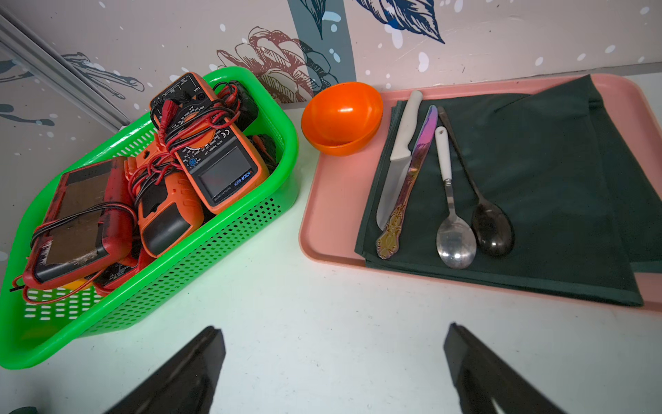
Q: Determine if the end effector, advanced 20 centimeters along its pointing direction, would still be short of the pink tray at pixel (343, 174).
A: yes
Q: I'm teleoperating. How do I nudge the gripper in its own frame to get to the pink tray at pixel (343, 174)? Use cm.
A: right: 1.4 centimeters, down: 2.5 centimeters, forward: 25.4 centimeters
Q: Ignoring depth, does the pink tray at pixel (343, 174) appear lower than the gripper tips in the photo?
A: no
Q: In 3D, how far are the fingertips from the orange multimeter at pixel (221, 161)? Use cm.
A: approx. 24.2 centimeters
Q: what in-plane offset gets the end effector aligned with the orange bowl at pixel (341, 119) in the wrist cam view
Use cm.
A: right: 1.1 centimeters, up: 3.8 centimeters
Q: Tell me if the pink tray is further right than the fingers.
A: yes
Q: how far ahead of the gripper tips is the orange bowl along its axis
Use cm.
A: approx. 30.2 centimeters
